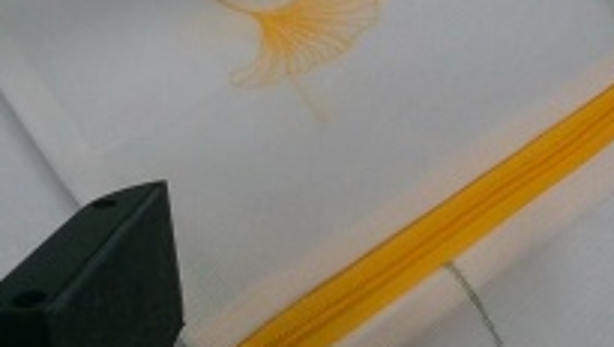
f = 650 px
If I'm looking through this camera, how far away is the surface at (375, 4)?
Options: 7.5 centimeters | 4.8 centimeters | 11.9 centimeters | 18.8 centimeters
-> 18.8 centimeters
What is the depth value of the zipper seen at (564, 160)?
Options: 30.3 centimeters | 15.2 centimeters
-> 15.2 centimeters
How far apart, point to point, are the surface at (372, 216) and the zipper seen at (564, 160)?
Options: 7.5 centimeters | 11.6 centimeters | 4.9 centimeters | 3.1 centimeters
-> 4.9 centimeters
please estimate depth for the surface at (193, 282)
Options: 14.2 centimeters | 9.1 centimeters
-> 14.2 centimeters
What is the distance between the camera and the surface at (501, 49)?
Options: 34.8 centimeters | 17.5 centimeters
-> 17.5 centimeters
Please report the distance between the lens and the surface at (136, 330).
Options: 36.4 centimeters | 18.0 centimeters | 8.8 centimeters | 4.4 centimeters
-> 8.8 centimeters
How far does the surface at (375, 4) sit from the surface at (148, 76)?
Options: 3.4 centimeters | 6.6 centimeters
-> 6.6 centimeters
